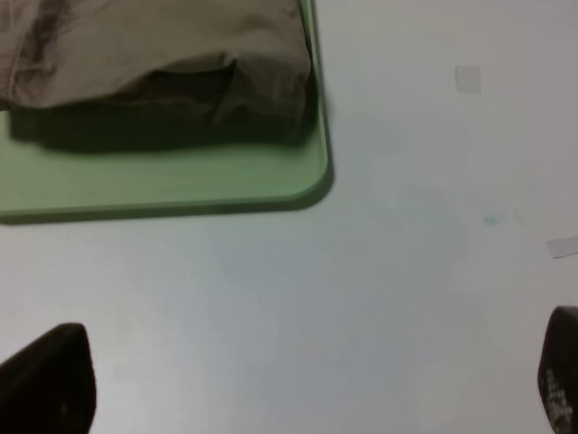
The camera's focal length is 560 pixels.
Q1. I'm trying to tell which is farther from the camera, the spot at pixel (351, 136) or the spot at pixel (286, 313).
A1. the spot at pixel (351, 136)

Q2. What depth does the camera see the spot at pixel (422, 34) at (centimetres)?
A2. approx. 45.6 centimetres

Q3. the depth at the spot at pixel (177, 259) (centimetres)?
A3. approx. 35.6 centimetres

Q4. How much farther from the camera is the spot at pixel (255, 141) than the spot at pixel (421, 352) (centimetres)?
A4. approx. 7.1 centimetres

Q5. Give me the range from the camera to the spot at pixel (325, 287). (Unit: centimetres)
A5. approx. 34.7 centimetres

